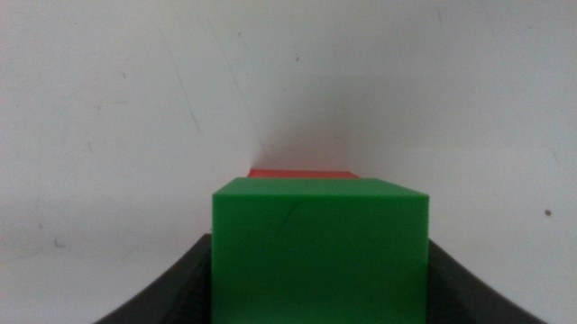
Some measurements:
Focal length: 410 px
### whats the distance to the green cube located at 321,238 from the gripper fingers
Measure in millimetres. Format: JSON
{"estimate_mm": 19}

